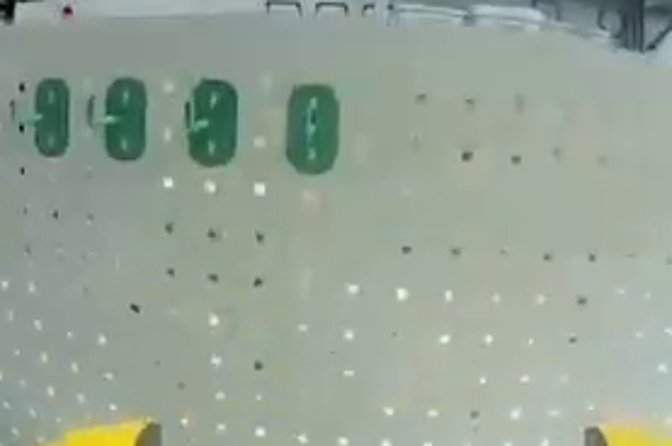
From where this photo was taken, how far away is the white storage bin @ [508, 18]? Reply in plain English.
Looking through the camera, the white storage bin @ [508, 18] is about 199.0 cm away.
